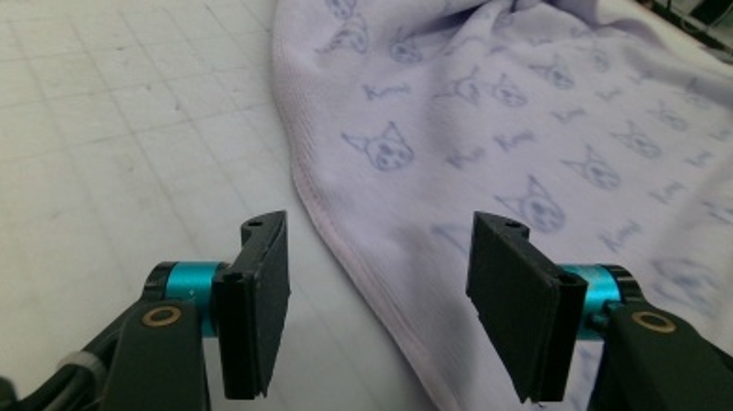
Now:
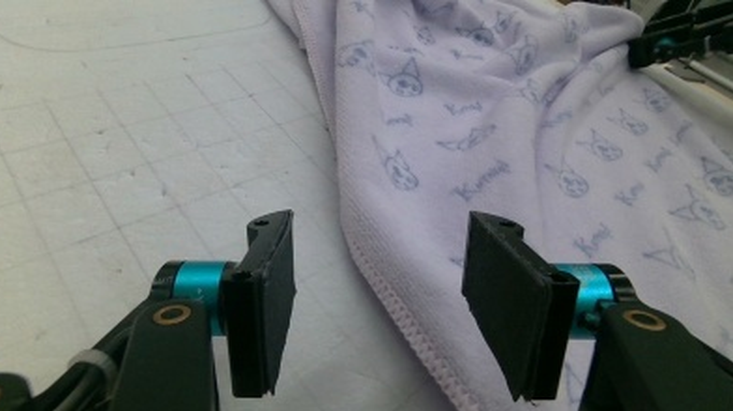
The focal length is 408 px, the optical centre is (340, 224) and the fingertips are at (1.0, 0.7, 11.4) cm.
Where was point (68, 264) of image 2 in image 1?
[83, 159]
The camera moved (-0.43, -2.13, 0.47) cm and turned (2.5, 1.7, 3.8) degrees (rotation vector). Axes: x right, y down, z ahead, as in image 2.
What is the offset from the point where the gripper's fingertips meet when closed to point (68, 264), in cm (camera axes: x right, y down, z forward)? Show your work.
Same point in image 1: (83, 159)
Lens distortion: small
Corrected for the turn = (83, 159) rotated by (-2.5, -1.7, -3.8) degrees = (64, 194)
Parallax in y = 194 − 264 = -70 px
Pixels from centre = 194 − 224 = -30 px
Depth = (focal length × move down − pixels from centre × move ahead) ÷ parallax = (408 × (-2.13) − (-30) × 0.47) ÷ (-70) = (-869.04 − (-14.1)) ÷ (-70) = -854.94 ÷ (-70) = 12.2 cm
Right of the camera = (x − centre x) × depth ÷ focal length = (68 − 340) × 12.2 ÷ 408 = -8.1 cm
Down from the camera = (y − centre y) × depth ÷ focal length = (264 − 224) × 12.2 ÷ 408 = 1.2 cm
From the fingertips = (right, down, depth) − fingertips = (-8.1, 1.2, 12.2) − (1.0, 0.7, 11.4) = (-9.1, 0.5, 0.8) cm
Would the fingertips close on that exact spot? no
